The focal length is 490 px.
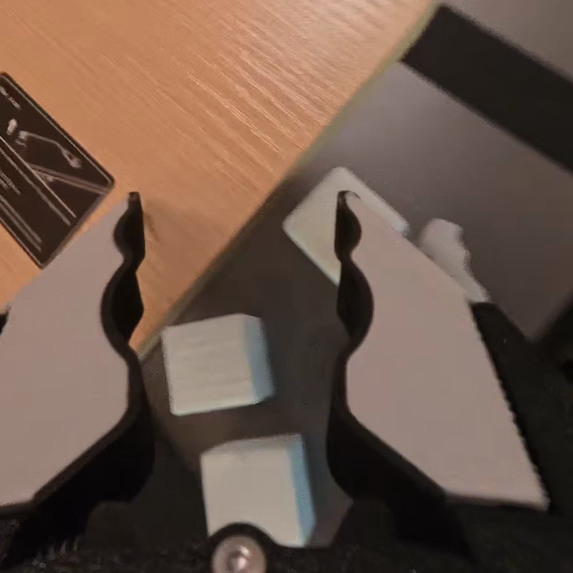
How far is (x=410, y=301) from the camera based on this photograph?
98 mm

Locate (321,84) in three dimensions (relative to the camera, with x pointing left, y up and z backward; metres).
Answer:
(-0.010, 0.058, -0.139)

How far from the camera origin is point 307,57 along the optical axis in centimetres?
14.0

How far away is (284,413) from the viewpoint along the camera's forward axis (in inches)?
12.44

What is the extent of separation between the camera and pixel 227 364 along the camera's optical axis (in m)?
0.276

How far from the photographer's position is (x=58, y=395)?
73mm

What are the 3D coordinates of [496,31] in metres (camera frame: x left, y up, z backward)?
(-0.134, 0.165, -0.318)

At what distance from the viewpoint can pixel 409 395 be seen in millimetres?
79

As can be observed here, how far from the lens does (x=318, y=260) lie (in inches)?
10.77

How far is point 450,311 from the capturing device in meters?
0.096

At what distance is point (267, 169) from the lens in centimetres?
14.2

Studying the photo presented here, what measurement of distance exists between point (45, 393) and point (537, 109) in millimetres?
327

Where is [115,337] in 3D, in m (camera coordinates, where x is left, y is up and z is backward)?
(0.031, -0.009, -0.086)

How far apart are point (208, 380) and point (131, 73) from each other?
0.567 feet
